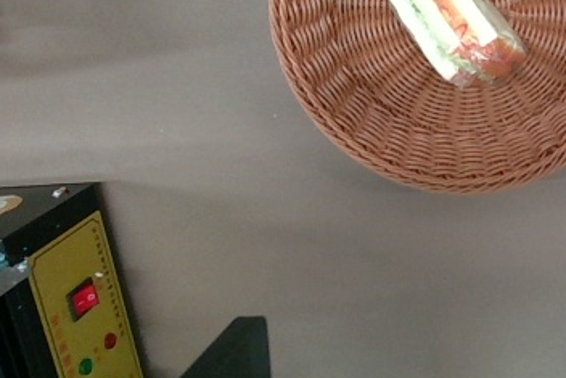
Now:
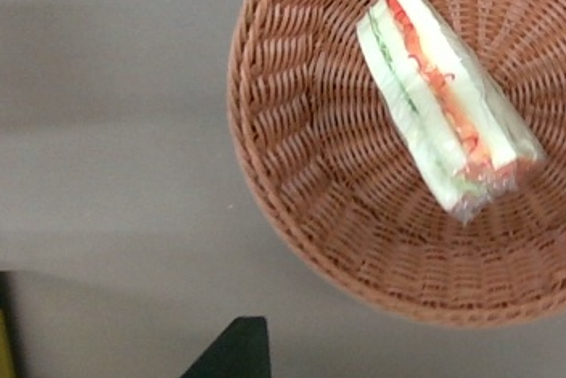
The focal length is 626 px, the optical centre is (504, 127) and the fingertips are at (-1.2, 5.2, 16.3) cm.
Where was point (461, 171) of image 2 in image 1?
[455, 50]
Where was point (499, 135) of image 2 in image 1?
[485, 25]
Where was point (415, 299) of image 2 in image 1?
[430, 173]
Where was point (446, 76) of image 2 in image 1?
out of view
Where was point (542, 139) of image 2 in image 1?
[523, 38]
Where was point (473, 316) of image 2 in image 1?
[477, 183]
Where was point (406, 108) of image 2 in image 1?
[410, 10]
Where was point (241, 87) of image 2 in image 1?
[280, 9]
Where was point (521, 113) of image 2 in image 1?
[505, 17]
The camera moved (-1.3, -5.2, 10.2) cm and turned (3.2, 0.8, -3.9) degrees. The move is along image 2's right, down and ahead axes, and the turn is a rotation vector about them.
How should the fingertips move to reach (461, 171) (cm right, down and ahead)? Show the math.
In image 1: (455, 50)
Lens distortion: small
With the camera's turn undone = (455, 50) rotated by (-3.2, -0.8, 3.9) degrees = (451, 82)
Parallax in y = 82 - 171 = -89 px
Pixels from centre = 82 - 127 = -45 px
Depth = (focal length * move down - pixels from centre * move ahead) / parallax = (626 * (-5.2) - (-45) * 10.2) / (-89) = (-3255.2 - (-459)) / (-89) = -2796.2 / (-89) = 31.4 cm
Right of the camera = (x - centre x) * depth / focal length = (461 - 504) * 31.4 / 626 = -2.2 cm
Down from the camera = (y - centre y) * depth / focal length = (171 - 127) * 31.4 / 626 = 2.2 cm
From the fingertips = (right, down, depth) - fingertips = (-2.2, 2.2, 31.4) - (-1.2, 5.2, 16.3) = (-1.0, -3.0, 15.1) cm
Is that point where the fingertips would close? no
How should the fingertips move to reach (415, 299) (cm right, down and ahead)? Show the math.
In image 1: (430, 173)
Lens distortion: small
With the camera's turn undone = (430, 173) rotated by (-3.2, -0.8, 3.9) degrees = (417, 203)
Parallax in y = 203 - 299 = -96 px
Pixels from centre = 203 - 127 = 76 px
Depth = (focal length * move down - pixels from centre * move ahead) / parallax = (626 * (-5.2) - 76 * 10.2) / (-96) = (-3255.2 - 775.2) / (-96) = -4030.4 / (-96) = 42.0 cm
Right of the camera = (x - centre x) * depth / focal length = (415 - 504) * 42.0 / 626 = -6.0 cm
Down from the camera = (y - centre y) * depth / focal length = (299 - 127) * 42.0 / 626 = 11.5 cm
From the fingertips = (right, down, depth) - fingertips = (-6.0, 11.5, 42.0) - (-1.2, 5.2, 16.3) = (-4.8, 6.3, 25.7) cm
Is that point where the fingertips would close? no
